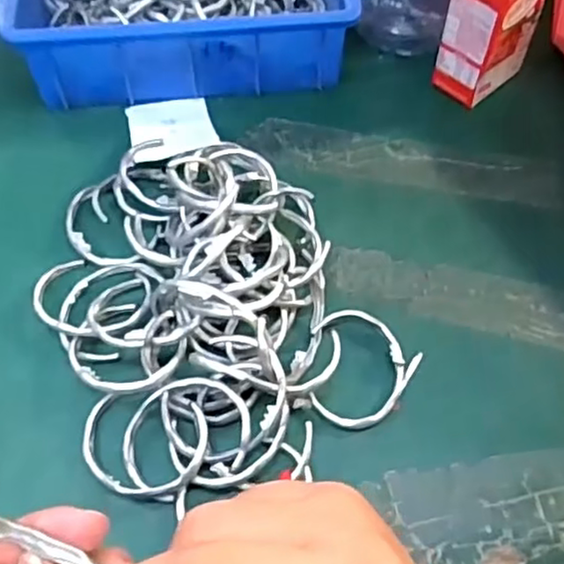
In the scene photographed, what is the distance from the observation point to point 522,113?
19.03 inches

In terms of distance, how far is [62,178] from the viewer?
1.467ft

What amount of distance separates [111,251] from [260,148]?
128 mm

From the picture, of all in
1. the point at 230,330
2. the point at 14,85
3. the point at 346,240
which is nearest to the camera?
the point at 230,330

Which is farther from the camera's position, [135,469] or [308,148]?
[308,148]

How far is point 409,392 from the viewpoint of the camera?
366mm

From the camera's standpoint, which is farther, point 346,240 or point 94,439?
point 346,240

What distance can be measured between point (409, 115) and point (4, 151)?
294mm

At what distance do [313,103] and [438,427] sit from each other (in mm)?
262

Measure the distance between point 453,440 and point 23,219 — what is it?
0.30 metres

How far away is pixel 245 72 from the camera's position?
0.47 m

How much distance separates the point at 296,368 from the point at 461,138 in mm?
222

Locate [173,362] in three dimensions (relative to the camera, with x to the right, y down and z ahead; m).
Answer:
(-0.058, 0.043, 0.354)

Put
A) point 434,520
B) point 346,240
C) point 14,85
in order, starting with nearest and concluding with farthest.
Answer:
point 434,520 < point 346,240 < point 14,85

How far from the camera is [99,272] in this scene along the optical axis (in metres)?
0.40

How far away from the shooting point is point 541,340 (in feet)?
1.25

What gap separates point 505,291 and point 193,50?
267 millimetres

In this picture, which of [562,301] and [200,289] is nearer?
[200,289]

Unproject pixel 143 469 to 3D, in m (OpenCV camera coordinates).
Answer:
(-0.071, 0.097, 0.346)

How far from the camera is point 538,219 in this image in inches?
17.16

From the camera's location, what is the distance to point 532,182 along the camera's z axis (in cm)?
44.8

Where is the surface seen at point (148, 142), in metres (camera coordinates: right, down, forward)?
(-0.090, -0.095, 0.437)

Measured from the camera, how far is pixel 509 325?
38.8cm
